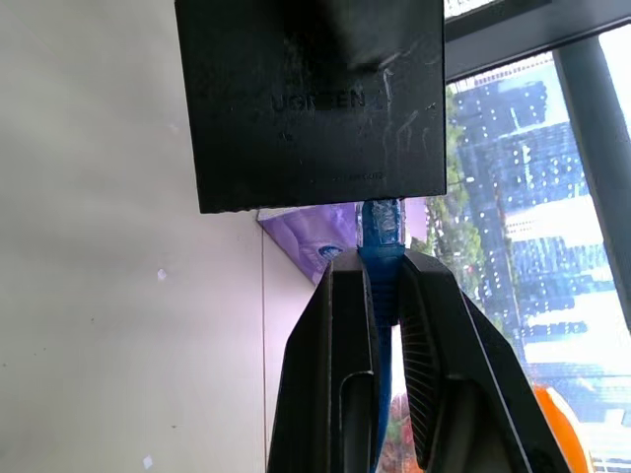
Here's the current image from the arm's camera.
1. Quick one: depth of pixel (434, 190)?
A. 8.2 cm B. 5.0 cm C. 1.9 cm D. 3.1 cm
A.
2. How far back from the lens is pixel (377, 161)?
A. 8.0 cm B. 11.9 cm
A.
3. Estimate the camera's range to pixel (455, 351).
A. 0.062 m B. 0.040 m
A.
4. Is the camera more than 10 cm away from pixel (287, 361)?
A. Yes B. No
B.
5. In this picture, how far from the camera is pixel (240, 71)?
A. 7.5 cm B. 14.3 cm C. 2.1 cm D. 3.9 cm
A.
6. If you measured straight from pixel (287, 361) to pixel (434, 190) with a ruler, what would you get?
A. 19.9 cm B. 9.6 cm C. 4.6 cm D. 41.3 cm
C.
